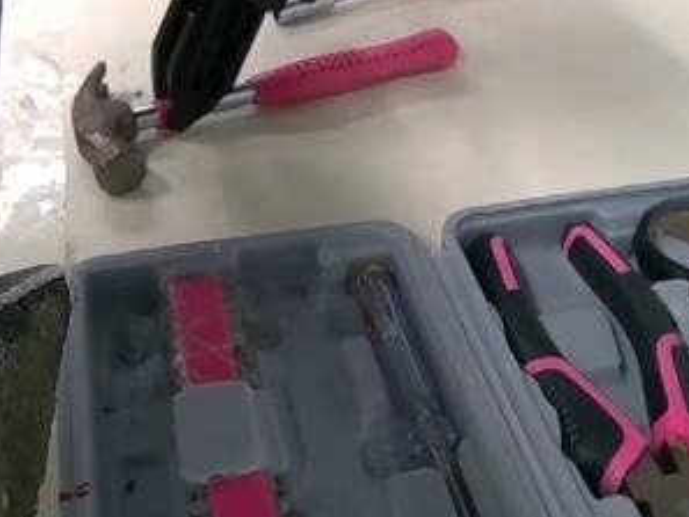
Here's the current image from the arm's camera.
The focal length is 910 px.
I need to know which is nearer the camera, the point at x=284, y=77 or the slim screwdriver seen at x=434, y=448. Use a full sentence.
In the comparison between the point at x=284, y=77 and the slim screwdriver seen at x=434, y=448, the closer to the camera is the slim screwdriver seen at x=434, y=448.

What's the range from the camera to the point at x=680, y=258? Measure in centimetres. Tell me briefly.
The point at x=680, y=258 sits 30.1 cm from the camera.

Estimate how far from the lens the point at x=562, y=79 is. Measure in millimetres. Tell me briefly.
The point at x=562, y=79 sits 410 mm from the camera.

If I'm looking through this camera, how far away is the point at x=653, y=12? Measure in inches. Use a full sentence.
Relative to the camera, the point at x=653, y=12 sits at a depth of 18.1 in.

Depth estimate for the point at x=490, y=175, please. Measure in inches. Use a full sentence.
In this image, the depth of the point at x=490, y=175 is roughly 14.0 in.

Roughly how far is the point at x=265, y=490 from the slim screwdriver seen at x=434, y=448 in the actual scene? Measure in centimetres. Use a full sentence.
The 3D distance between the point at x=265, y=490 and the slim screwdriver seen at x=434, y=448 comes to 4.9 cm.

